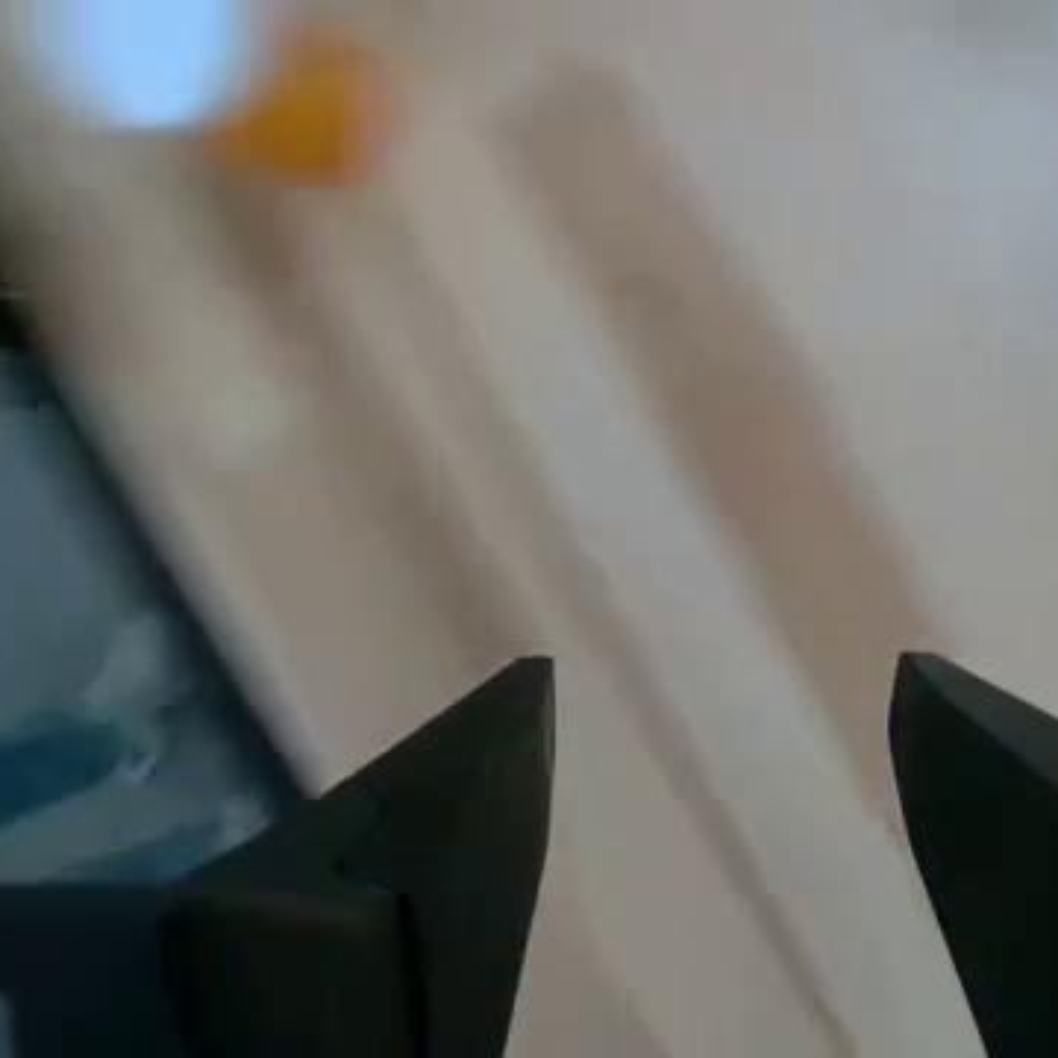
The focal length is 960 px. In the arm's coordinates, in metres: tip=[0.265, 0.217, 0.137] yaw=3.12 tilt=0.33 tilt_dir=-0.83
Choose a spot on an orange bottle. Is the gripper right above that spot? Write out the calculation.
Orange bottle: at (289, 107)
Where the gripper would land: (811, 534)
Error right in the image ≈ -0.128 m
Error up in the image ≈ 0.106 m
Image right, in the arm's axes = (cos(yaw), sin(yaw)) = (cos(3.12), sin(3.12)) = (-1.000, 0.022)
Image up, in the arm's axes = (-sin(yaw), cos(yaw)) = (-0.022, -1.000)
Move = error right * image right + error up * image up = -0.128 * (-1.000, 0.022) + 0.106 * (-0.022, -1.000) = (0.126, -0.109) m
Target = tip + move = (0.265, 0.217) + (0.126, -0.109) = (0.391, 0.108) m
Length of the move = sqrt(0.126^2 + (-0.109)^2) = 0.167 m
Lined up (within 0.02 m)? 0.167 >= 0.02, so no
